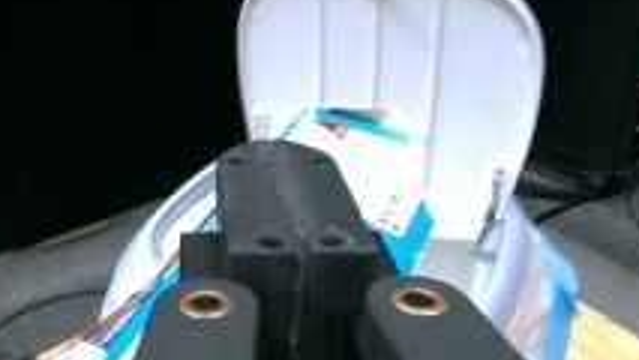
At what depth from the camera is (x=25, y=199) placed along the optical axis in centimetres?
153.7

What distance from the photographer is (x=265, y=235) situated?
8.8cm

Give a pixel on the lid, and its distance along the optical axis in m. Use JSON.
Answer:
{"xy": [397, 43], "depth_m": 0.343}

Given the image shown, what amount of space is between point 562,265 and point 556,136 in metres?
1.565

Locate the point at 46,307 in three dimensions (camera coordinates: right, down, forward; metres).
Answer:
(-0.663, 0.312, 1.519)

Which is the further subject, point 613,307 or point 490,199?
point 613,307

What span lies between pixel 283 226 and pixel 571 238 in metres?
1.809

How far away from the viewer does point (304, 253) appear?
84 mm

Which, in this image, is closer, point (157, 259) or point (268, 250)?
point (268, 250)

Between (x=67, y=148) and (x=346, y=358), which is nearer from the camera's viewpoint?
(x=346, y=358)

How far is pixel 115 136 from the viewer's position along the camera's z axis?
5.183 feet

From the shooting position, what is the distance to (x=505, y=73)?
32.5cm

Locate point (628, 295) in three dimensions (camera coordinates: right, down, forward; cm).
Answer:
(68.6, 25.8, 161.4)

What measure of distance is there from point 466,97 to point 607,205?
169.1cm

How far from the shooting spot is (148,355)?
0.209 feet

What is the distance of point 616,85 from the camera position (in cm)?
170.0

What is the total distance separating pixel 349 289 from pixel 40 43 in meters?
1.446

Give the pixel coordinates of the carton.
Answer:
(367, 160)

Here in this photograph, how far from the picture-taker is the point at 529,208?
1.883m
